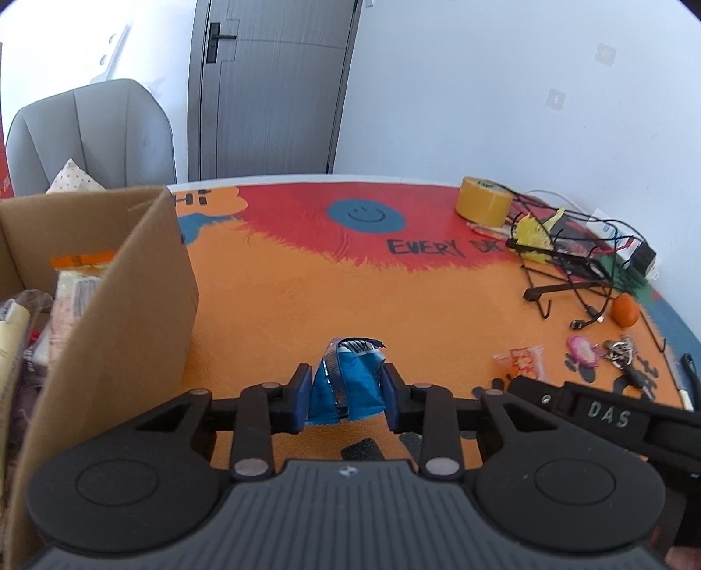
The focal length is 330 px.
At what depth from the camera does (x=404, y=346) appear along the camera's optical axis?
22.6 cm

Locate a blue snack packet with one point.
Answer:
(346, 386)

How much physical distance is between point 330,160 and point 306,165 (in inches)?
6.06

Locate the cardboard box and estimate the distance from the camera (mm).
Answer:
(132, 281), 99 mm

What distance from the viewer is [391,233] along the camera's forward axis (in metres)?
0.353

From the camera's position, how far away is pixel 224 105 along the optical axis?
1417mm

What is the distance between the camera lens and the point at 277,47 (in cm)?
130.9

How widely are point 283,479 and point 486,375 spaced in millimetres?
197

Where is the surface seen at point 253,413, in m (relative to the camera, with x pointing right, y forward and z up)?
(-0.025, 0.082, -0.032)

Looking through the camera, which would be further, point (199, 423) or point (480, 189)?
point (480, 189)

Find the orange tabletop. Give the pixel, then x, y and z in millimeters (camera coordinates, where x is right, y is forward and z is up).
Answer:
(307,298), at (-30, 248, -3)

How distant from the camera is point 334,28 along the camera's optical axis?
1330 millimetres

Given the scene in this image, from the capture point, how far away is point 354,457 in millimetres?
157

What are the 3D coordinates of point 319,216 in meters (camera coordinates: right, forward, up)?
(-0.031, 0.355, 0.086)

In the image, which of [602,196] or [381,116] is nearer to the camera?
[602,196]

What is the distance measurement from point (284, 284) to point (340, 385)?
0.449 ft

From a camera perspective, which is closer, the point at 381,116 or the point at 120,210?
the point at 120,210

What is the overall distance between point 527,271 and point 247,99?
1664 millimetres

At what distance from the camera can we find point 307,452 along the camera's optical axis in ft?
0.509

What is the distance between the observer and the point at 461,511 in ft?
0.150
